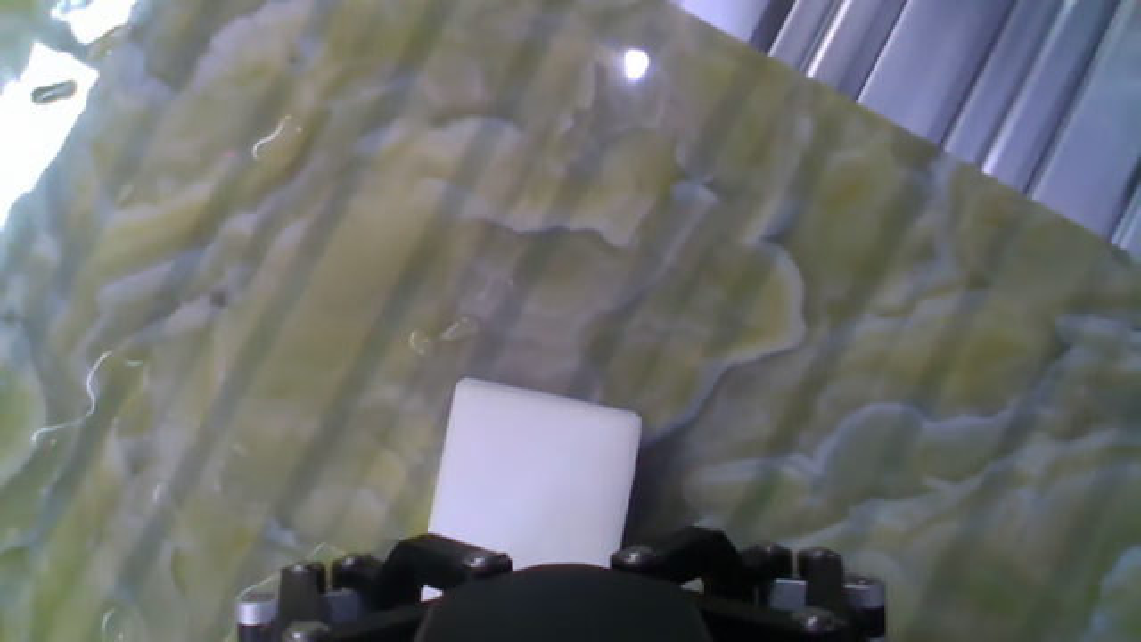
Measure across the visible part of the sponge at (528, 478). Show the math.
Real size ≈ 6.8 cm
Endpoints: (441, 462), (628, 498)
Apparent size = √((628 − 441)² + (498 − 462)²) = 190 px
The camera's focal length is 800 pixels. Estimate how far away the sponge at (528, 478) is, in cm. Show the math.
Depth = focal length × real size ÷ apparent size = 800 × 6.8 ÷ 190 = 28.6 cm
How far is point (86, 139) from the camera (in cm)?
31.8
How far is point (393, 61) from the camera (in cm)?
32.1
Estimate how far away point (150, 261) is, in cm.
31.7
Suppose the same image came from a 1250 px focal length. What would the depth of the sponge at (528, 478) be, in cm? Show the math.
Depth = focal length × real size ÷ apparent size = 1250 × 6.8 ÷ 190 = 44.7 cm
